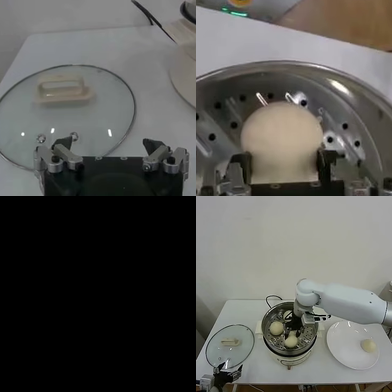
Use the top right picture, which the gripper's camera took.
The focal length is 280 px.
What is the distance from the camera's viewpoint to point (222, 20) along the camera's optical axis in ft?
1.274

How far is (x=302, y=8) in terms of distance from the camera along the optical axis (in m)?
1.175

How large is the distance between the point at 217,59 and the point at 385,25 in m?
1.095

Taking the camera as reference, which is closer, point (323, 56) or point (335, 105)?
point (335, 105)

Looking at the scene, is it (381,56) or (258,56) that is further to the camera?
(381,56)

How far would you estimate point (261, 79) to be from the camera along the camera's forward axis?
10.13 inches

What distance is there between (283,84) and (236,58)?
0.528ft

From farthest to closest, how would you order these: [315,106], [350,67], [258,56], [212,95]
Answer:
[350,67] > [258,56] > [315,106] > [212,95]

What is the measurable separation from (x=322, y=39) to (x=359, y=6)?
0.909 metres

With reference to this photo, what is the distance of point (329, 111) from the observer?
0.288 meters

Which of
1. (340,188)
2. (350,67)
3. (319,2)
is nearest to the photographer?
(340,188)

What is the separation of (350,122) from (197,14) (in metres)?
0.252

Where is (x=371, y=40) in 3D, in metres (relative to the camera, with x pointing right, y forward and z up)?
(0.348, 1.292, 0.259)

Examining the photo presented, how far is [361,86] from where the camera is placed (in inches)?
8.82

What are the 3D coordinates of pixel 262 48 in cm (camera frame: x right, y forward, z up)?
(-4.8, 41.3, 7.4)

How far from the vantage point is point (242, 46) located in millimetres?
403

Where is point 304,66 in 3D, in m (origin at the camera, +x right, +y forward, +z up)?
(0.007, 0.207, 0.023)

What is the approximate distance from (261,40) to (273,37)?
19mm

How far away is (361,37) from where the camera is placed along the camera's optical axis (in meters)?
1.275

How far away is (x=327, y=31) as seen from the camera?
1221 millimetres

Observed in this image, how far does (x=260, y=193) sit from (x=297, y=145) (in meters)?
0.066

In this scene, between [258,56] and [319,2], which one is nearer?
[258,56]

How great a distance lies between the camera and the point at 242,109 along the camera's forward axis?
25.9 cm
